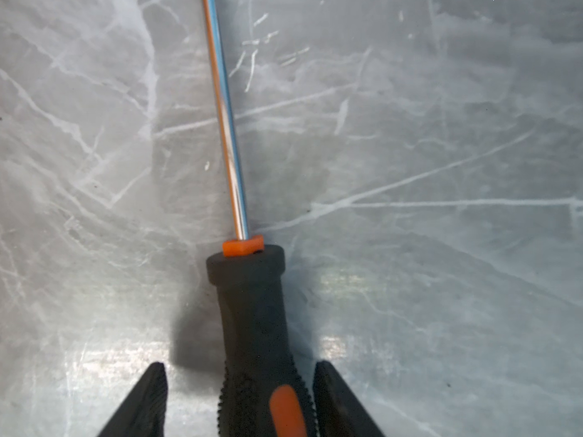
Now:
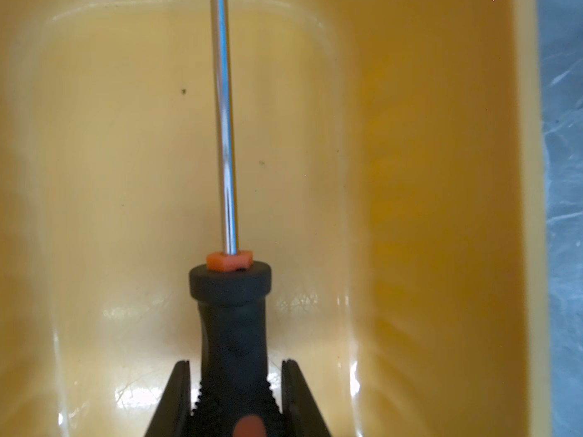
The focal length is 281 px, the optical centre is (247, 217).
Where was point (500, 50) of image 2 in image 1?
out of view
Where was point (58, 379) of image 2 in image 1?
out of view
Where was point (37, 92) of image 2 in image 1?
out of view
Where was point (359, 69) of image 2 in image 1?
out of view
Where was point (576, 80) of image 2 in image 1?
out of view
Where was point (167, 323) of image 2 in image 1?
out of view
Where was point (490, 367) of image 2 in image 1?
out of view
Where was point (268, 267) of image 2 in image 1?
moved
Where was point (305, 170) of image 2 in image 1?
out of view
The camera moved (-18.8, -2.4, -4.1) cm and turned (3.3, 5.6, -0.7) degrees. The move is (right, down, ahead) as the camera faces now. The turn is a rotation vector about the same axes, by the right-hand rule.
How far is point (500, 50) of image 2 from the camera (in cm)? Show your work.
Same point in image 1: out of view, so can't triangulate
Estimated depth ≈ 6.4 cm
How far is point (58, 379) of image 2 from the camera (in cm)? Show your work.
Same point in image 1: out of view, so can't triangulate
Estimated depth ≈ 11.7 cm
